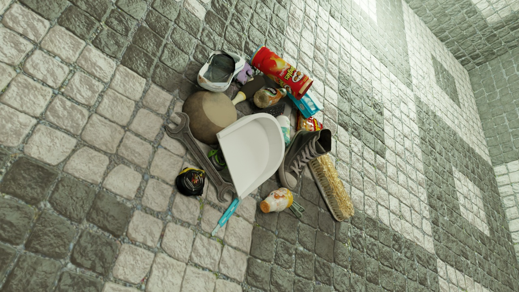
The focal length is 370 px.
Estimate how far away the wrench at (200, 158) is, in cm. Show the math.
Opposite edges: (177, 125), (226, 201)
True size across the view ≈ 24.0 cm
Size in the image = √((226 − 177)² + (201 − 125)²) = 90 px
Distance from the camera = focal length × true size ÷ size in the image = 370 × 24.0 ÷ 90 = 98.7 cm
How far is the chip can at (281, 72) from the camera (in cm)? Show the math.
Opposite edges: (254, 51), (307, 91)
True size across the view ≈ 22.6 cm
Size in the image = √((307 − 254)² + (91 − 51)²) = 66 px
Distance from the camera = focal length × true size ÷ size in the image = 370 × 22.6 ÷ 66 = 126.7 cm
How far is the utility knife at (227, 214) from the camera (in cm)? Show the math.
Opposite edges: (239, 198), (211, 236)
True size across the view ≈ 12.2 cm
Size in the image = √((239 − 211)² + (236 − 198)²) = 47 px
Distance from the camera = focal length × true size ÷ size in the image = 370 × 12.2 ÷ 47 = 96.0 cm
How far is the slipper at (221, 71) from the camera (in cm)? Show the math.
Opposite edges: (232, 52), (206, 89)
True size across the view ≈ 13.5 cm
Size in the image = √((232 − 206)² + (89 − 52)²) = 45 px
Distance from the camera = focal length × true size ÷ size in the image = 370 × 13.5 ÷ 45 = 111.0 cm
